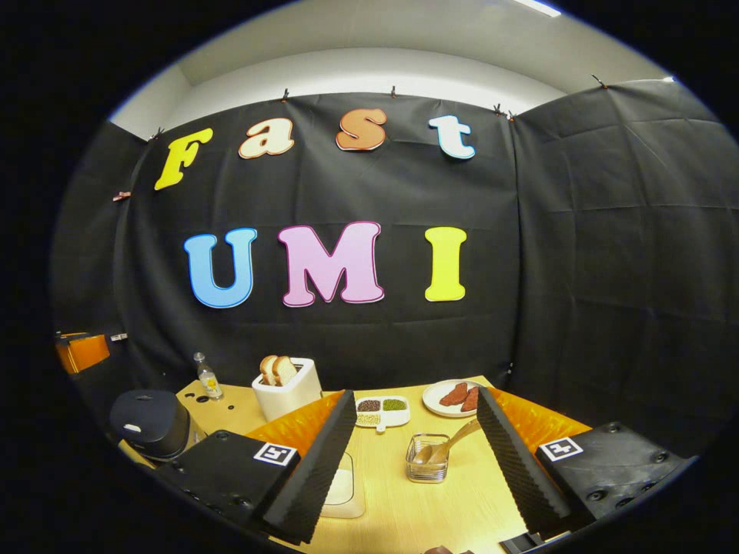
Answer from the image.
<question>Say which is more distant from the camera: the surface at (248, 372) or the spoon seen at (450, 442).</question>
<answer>surface at (248, 372)</answer>
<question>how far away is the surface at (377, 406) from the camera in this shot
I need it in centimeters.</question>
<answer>63.3</answer>
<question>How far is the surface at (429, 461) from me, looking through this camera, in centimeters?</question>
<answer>31.2</answer>
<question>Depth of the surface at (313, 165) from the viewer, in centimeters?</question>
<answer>85.2</answer>
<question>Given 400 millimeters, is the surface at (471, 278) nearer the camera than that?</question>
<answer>no</answer>
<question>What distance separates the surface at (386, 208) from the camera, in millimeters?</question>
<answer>890</answer>
